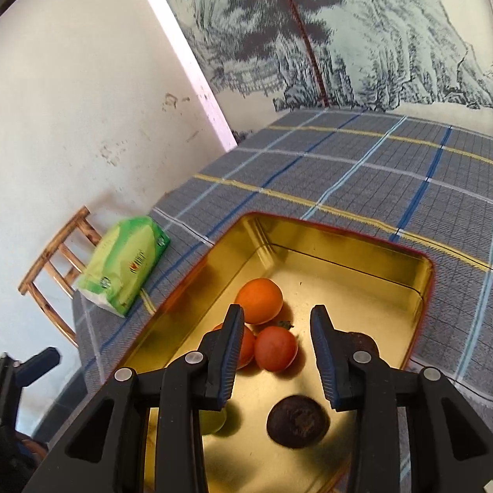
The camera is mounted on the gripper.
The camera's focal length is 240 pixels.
width of the red fruit in scene	3.0 cm
depth at the red fruit	15.4 cm
